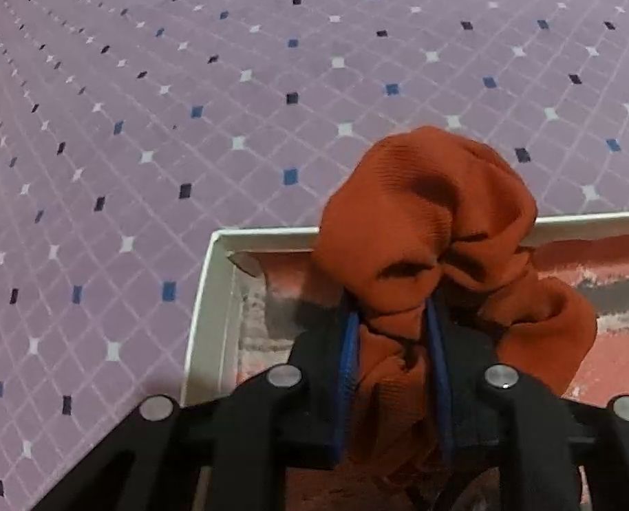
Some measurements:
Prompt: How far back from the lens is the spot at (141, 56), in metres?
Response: 0.260m.

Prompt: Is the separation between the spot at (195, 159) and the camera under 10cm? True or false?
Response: False.

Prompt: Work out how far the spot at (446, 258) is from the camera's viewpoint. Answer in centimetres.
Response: 9.7cm.

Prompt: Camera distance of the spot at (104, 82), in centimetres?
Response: 25.5cm.

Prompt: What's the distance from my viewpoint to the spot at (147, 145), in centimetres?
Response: 21.3cm.

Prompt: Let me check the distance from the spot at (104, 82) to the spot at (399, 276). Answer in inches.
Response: 10.3in.

